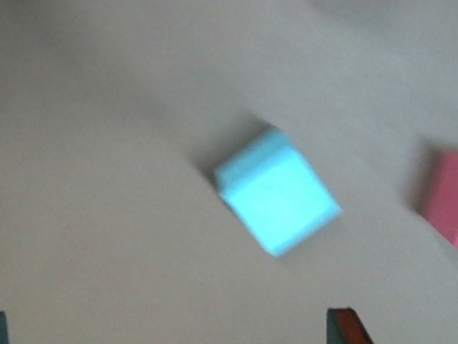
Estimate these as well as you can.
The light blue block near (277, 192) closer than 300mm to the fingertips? yes
